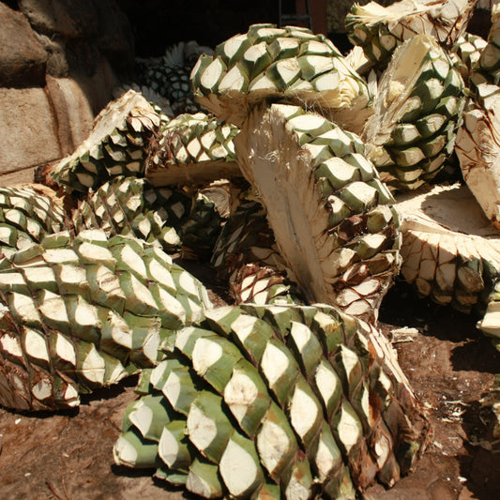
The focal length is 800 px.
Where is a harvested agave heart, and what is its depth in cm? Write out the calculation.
Pixel: (274, 407)
Edges: (125, 416), (417, 404)
Size in the image = sqrt((417 - 125)**2 + (416 - 404)**2) = 292 px
Physical size ~ 48.2 cm
Distance from the camera = focal length * physical size / size in the image = 800 * 48.2 / 292 = 132.1 cm
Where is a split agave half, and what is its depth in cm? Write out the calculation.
Pixel: (323, 205)
Edges: (263, 106), (375, 316)
Size in the image = sqrt((375 - 263)**2 + (316 - 106)**2) = 238 px
Physical size ~ 49.8 cm
Distance from the camera = focal length * physical size / size in the image = 800 * 49.8 / 238 = 167.4 cm
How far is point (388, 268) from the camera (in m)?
1.680
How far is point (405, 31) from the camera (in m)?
2.186
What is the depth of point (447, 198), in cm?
207.8
